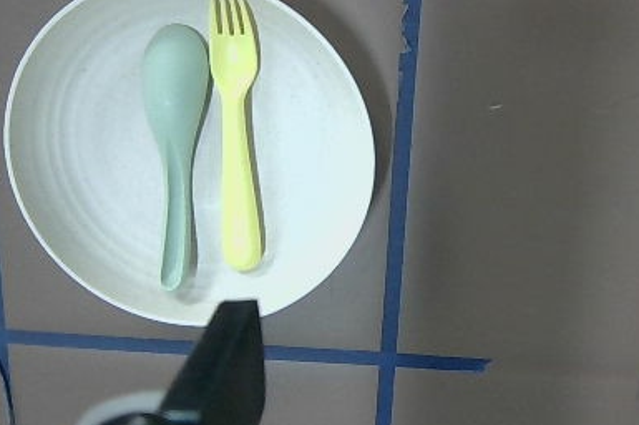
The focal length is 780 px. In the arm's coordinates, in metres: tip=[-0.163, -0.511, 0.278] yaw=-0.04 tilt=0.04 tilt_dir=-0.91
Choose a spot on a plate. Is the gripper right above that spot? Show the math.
Plate: pixel (78, 143)
Where the gripper would land: (455, 80)
Offset right in the image ~ -0.209 m
Offset up in the image ~ -0.029 m
Image right, in the arm's axes = (cos(yaw), sin(yaw)) = (cos(-0.04), sin(-0.04)) = (0.999, -0.040)
Image up, in the arm's axes = (-sin(yaw), cos(yaw)) = (0.040, 0.999)
Move = offset right * image right + offset up * image up = -0.209 * (0.999, -0.040) + (-0.029) * (0.040, 0.999) = (-0.210, -0.021) m
Goal = tip + move = (-0.163, -0.511) + (-0.210, -0.021) = (-0.373, -0.532) m
Distance to move = sqrt((-0.210)**2 + (-0.021)**2) = 0.211 m
Lined up (within 0.02 m)? 0.211 >= 0.02, so no
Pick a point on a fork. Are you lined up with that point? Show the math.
Fork: pixel (233, 35)
Where the gripper would land: (455, 80)
Offset right in the image ~ -0.117 m
Offset up in the image ~ 0.028 m
Image right, in the arm's axes = (cos(yaw), sin(yaw)) = (cos(-0.04), sin(-0.04)) = (0.999, -0.040)
Image up, in the arm's axes = (-sin(yaw), cos(yaw)) = (0.040, 0.999)
Move = offset right * image right + offset up * image up = -0.117 * (0.999, -0.040) + 0.028 * (0.040, 0.999) = (-0.116, 0.033) m
Goal = tip + move = (-0.163, -0.511) + (-0.116, 0.033) = (-0.279, -0.478) m
Distance to move = sqrt((-0.116)**2 + 0.033**2) = 0.121 m
Lined up (within 0.02 m)? 0.121 >= 0.02, so no
